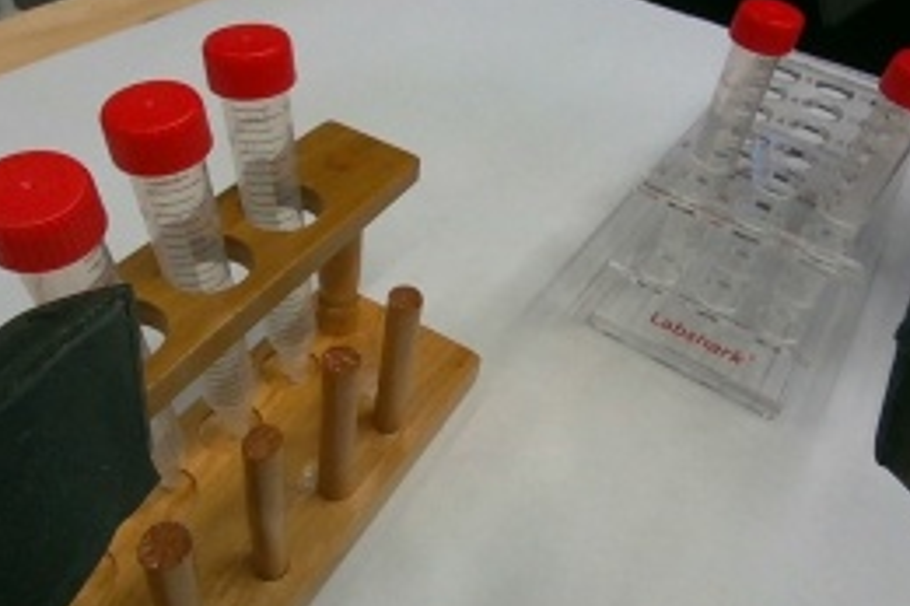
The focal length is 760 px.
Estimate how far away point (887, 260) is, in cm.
36.8
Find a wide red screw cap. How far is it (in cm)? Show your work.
Pixel: (246, 50)
Edge pixels: (204, 63), (292, 63)
Size in pixels = 292 - 204 = 88 px
Real size: about 2.0 cm
Depth = focal length * real size / size in pixels = 760 * 2.0 / 88 = 17.3 cm
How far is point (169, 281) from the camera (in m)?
0.181
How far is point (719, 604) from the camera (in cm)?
22.9
